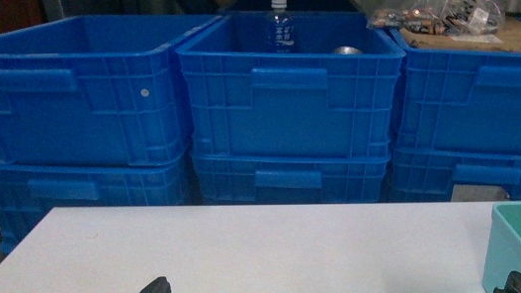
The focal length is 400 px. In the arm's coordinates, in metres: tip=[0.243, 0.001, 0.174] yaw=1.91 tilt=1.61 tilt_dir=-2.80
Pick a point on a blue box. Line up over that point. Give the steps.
Blue box: pixel (517, 238)
Spot straight below the gripper: below the picture
Offset right in the picture ≈ 0.185 m
Offset up in the picture ≈ 0.219 m
Picture right, in the arm's axes = (cos(yaw), sin(yaw)) = (cos(1.91), sin(1.91)) = (-0.333, 0.943)
Picture up, in the arm's axes = (-sin(yaw), cos(yaw)) = (-0.943, -0.333)
Move = offset right · picture right + offset up · picture up = 0.185 · (-0.333, 0.943) + 0.219 · (-0.943, -0.333) = (-0.268, 0.102) m
New position = tip + move = (0.243, 0.001) + (-0.268, 0.102) = (-0.025, 0.103) m
Distance to move = √((-0.268)² + 0.102²) = 0.287 m
Already lined up (within 0.02 m)? 0.287 ≥ 0.02, so no
